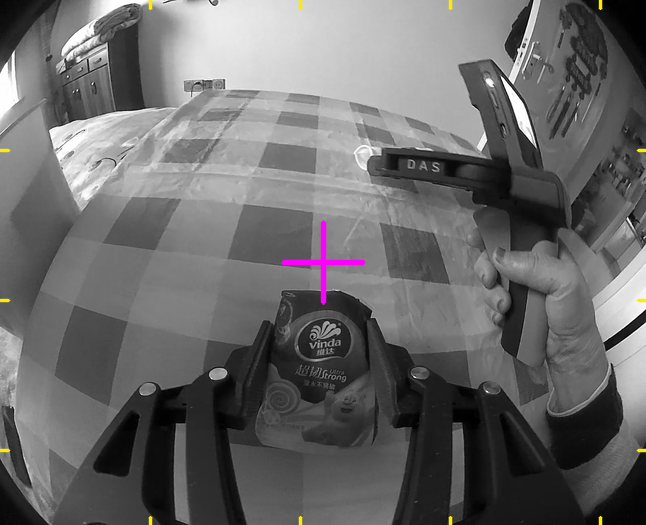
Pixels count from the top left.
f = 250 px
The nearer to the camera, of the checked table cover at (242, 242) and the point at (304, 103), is the checked table cover at (242, 242).
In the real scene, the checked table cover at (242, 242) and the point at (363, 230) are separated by 9.4 cm, point to point.
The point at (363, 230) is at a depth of 19.5 cm.
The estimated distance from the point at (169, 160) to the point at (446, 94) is 147.4 cm.
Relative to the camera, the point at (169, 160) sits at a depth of 21.1 cm.
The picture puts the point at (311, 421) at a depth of 8.6 cm.
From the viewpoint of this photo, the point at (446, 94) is 102.4 cm away.
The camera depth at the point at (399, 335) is 14.7 cm.
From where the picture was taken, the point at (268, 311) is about 14.2 cm away.
